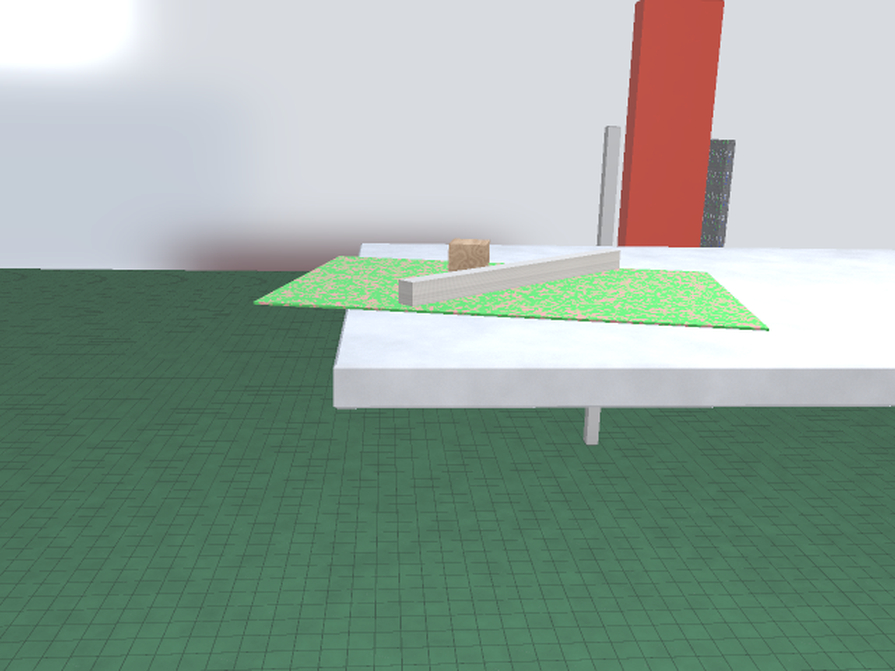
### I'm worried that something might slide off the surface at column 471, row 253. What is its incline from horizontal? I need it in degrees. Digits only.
90

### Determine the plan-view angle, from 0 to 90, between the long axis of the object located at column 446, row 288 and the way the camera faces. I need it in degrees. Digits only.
44

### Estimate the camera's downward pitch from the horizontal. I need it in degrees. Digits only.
14

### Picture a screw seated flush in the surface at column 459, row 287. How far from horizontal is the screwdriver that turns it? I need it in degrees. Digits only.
0

